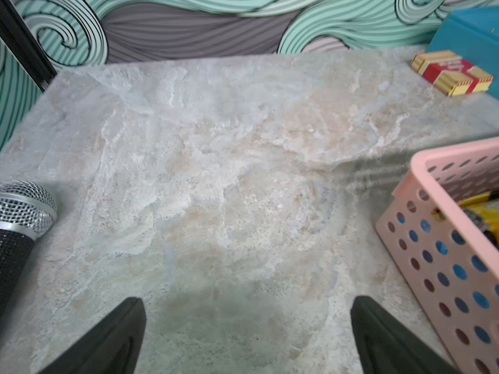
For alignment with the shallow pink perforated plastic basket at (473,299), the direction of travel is right.
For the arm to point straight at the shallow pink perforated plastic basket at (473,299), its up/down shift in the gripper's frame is 23 millimeters down.
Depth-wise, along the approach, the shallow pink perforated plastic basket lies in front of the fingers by 20 millimeters.
